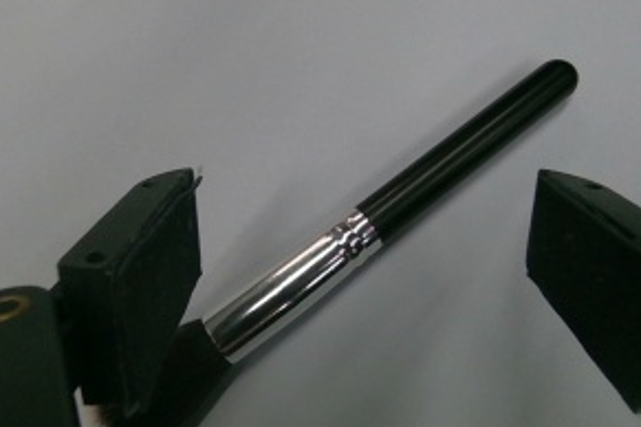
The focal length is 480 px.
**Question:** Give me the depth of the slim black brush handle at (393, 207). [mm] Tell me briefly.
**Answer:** Roughly 118 mm from the viewpoint.

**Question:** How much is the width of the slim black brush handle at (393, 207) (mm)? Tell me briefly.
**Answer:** Around 10 mm, I'd say.

